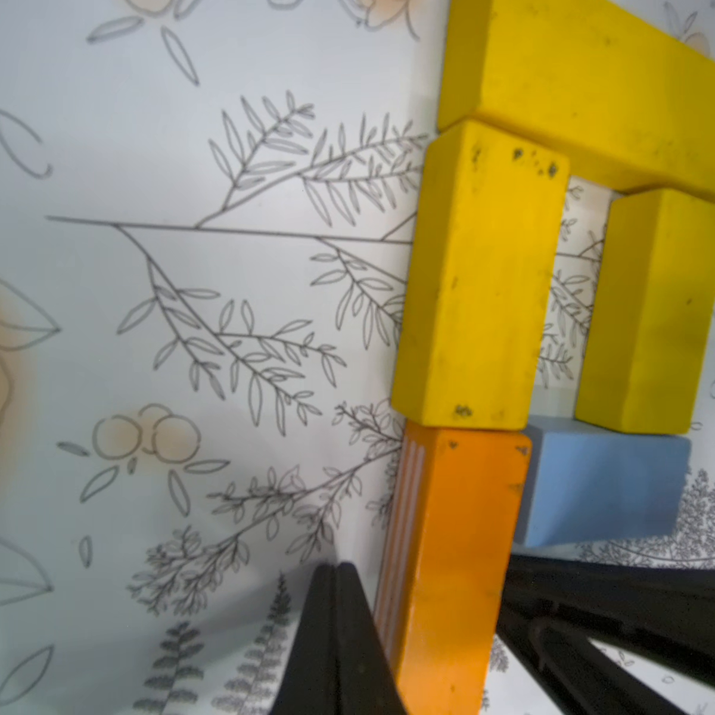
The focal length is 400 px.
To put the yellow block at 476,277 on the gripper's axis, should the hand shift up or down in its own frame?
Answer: up
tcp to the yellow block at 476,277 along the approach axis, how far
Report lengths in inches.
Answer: 0.8 inches
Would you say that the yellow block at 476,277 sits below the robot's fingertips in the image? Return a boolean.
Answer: false
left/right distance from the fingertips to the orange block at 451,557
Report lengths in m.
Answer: right by 0.027 metres
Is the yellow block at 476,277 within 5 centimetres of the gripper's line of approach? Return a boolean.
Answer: false
